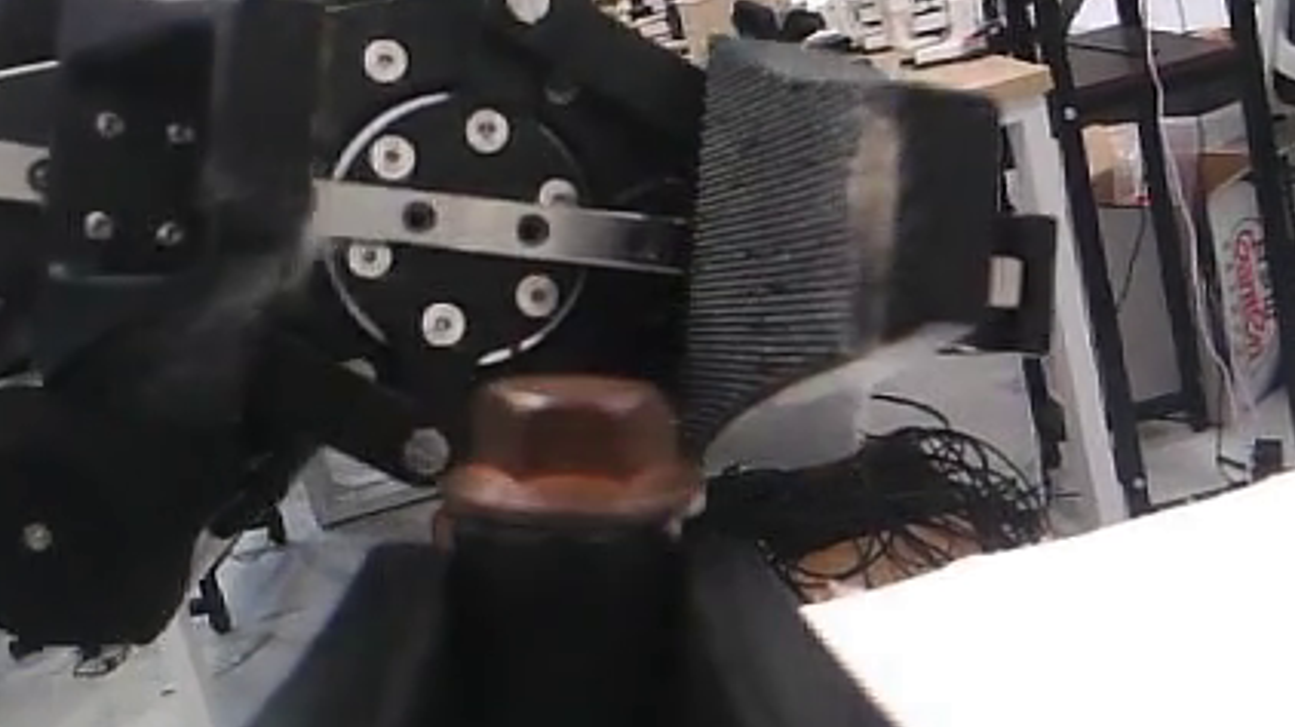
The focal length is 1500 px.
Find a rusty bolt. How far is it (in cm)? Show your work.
Location: (563, 446)
Edge pixels: (469, 443), (678, 453)
Apparent size = sqrt((678 - 469)^2 + (453 - 443)^2) = 209 px
Actual size: about 1.6 cm
Distance from the camera = focal length * actual size / apparent size = 1500 * 1.6 / 209 = 11.5 cm
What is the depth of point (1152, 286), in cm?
226.2
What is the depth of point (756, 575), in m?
0.111
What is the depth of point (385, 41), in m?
0.208
